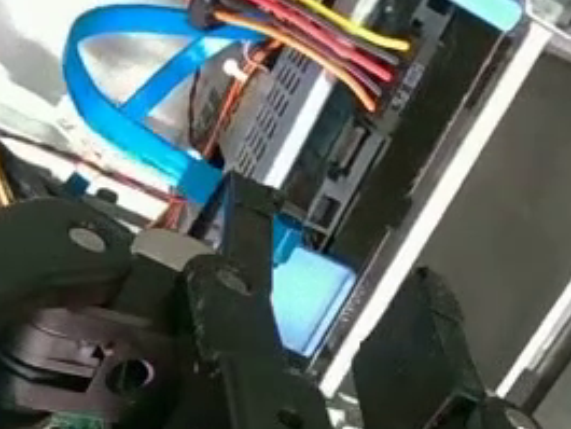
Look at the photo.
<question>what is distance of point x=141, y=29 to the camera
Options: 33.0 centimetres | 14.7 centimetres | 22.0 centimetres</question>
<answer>22.0 centimetres</answer>
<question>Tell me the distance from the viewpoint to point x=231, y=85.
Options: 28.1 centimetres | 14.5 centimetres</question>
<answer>28.1 centimetres</answer>
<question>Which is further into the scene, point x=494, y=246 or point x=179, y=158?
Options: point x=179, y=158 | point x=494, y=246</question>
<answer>point x=494, y=246</answer>
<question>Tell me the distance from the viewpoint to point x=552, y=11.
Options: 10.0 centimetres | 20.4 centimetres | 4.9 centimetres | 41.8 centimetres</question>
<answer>20.4 centimetres</answer>
